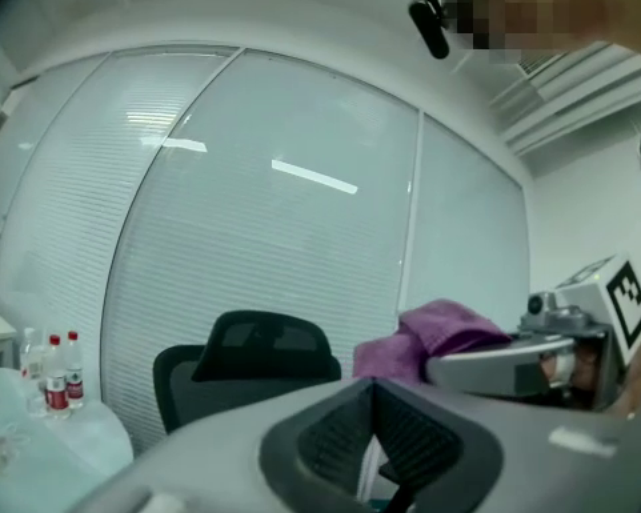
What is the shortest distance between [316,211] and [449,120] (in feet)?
4.169

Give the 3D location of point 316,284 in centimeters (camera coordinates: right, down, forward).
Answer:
(-1.7, 10.9, 78.5)

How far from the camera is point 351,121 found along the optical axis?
3.265 ft

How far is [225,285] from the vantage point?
731 mm

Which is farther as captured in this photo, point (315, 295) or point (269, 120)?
point (269, 120)

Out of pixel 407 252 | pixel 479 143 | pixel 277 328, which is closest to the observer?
pixel 277 328

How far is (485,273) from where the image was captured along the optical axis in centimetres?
93.2

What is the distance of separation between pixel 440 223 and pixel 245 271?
0.961 metres

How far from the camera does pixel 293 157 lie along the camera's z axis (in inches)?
35.07

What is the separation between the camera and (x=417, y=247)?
89.3cm

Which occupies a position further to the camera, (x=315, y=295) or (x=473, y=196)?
(x=473, y=196)

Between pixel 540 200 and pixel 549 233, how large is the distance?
33.8 centimetres

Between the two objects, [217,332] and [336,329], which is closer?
[217,332]

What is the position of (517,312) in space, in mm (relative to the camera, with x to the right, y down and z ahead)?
(1318, 357, 920)

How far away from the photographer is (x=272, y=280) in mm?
763

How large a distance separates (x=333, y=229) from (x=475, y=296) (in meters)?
0.855

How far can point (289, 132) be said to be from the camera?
919 millimetres

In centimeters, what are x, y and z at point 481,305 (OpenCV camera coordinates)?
(90.2, 26.7, 88.1)

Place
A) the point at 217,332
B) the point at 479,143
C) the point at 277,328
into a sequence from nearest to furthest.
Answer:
the point at 217,332, the point at 277,328, the point at 479,143

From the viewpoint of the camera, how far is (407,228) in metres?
0.904

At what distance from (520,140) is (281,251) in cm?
221.9

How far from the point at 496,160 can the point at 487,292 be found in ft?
3.641

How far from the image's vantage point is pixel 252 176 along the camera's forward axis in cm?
84.1
